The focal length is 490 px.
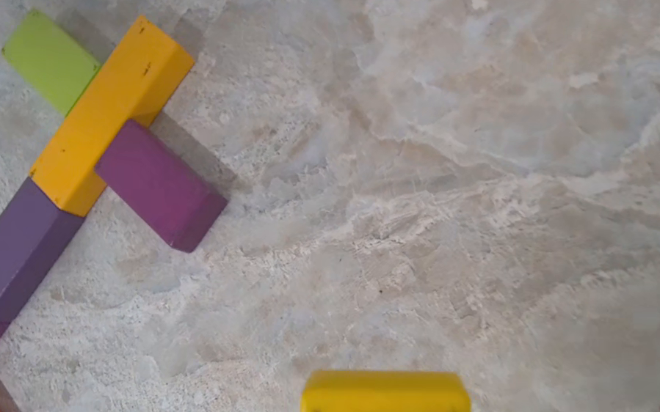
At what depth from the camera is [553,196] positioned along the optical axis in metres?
0.185

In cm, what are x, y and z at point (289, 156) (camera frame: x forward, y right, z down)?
(23.2, -1.7, -2.0)

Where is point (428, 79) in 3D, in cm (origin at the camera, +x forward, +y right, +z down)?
(21.7, 4.4, -5.0)

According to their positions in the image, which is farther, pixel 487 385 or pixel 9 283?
pixel 9 283

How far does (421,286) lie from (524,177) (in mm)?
58

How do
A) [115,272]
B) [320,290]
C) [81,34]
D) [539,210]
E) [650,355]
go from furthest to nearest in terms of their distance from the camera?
[81,34] → [115,272] → [320,290] → [539,210] → [650,355]

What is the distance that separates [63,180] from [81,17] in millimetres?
100

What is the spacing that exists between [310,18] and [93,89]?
0.113m

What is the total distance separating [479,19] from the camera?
0.216 metres

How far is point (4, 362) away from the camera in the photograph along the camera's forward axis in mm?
261

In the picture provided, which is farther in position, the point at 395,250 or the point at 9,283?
the point at 9,283

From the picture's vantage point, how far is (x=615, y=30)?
19.4 cm

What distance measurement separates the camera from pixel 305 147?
230 mm

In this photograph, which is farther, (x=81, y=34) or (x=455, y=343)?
(x=81, y=34)

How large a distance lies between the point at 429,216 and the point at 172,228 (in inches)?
4.46

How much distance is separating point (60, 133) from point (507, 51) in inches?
8.56

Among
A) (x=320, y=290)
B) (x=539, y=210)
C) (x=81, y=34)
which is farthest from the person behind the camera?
(x=81, y=34)

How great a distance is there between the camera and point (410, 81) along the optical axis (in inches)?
8.67

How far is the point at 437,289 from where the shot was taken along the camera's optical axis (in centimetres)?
19.1

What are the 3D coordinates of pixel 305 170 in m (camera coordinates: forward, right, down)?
(0.227, -0.010, -0.014)

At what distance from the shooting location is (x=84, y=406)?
0.237 meters

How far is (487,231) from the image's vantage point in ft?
0.624

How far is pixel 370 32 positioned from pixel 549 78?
0.083 metres
